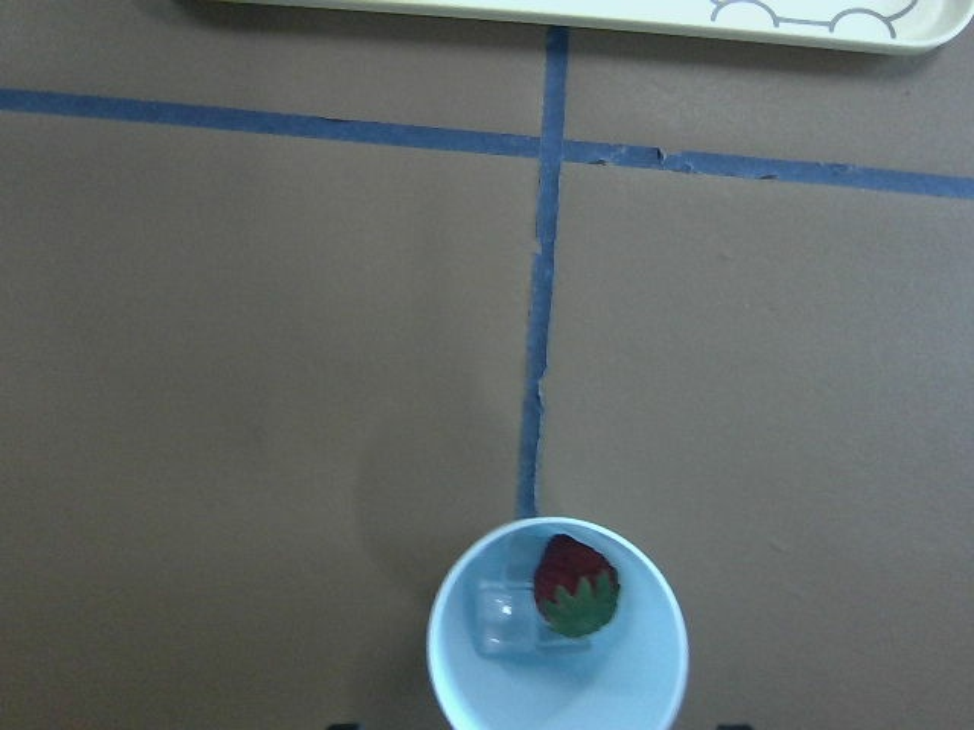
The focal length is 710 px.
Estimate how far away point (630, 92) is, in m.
0.32
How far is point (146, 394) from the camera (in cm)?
29.6
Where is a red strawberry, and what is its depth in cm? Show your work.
Location: (576, 584)
Edge pixels: (555, 629), (594, 550)
Size in pixels = sqrt((594 - 555)^2 + (629 - 550)^2) = 88 px
True size ≈ 3.2 cm
Distance = focal length * true size / size in pixels = 710 * 3.2 / 88 = 25.8 cm
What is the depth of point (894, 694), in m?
0.29
